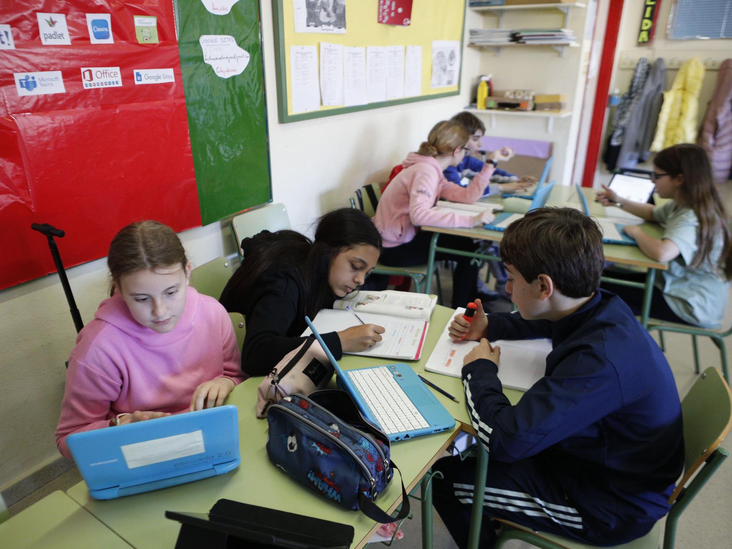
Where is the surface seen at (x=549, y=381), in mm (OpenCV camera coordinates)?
(396, 231, 1107)

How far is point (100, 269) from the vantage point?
5.97 feet

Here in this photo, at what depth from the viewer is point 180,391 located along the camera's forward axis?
1340 mm

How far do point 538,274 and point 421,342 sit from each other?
0.41m

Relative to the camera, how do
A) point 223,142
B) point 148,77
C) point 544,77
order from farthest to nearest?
point 544,77, point 223,142, point 148,77

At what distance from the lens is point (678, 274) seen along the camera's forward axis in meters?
2.29

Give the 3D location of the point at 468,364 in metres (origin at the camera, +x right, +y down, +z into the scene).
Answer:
(0.26, 0.23, 1.30)

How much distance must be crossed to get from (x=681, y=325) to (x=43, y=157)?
258cm

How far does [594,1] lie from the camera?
14.0 ft

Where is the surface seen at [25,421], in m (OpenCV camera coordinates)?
(-1.18, 0.51, 1.74)

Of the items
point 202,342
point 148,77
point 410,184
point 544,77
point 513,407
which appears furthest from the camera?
point 544,77

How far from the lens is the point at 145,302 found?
1188 millimetres

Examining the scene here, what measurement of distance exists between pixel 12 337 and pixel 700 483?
1.94 meters

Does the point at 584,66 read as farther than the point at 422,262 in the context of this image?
Yes

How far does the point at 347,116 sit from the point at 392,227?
72cm

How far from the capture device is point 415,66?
3407 mm

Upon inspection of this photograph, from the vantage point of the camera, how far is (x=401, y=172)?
111 inches

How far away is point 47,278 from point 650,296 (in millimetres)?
2387

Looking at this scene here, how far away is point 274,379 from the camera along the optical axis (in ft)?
3.64

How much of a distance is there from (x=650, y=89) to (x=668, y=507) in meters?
4.72

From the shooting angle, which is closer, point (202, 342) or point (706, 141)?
point (202, 342)

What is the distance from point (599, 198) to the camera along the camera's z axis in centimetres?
295
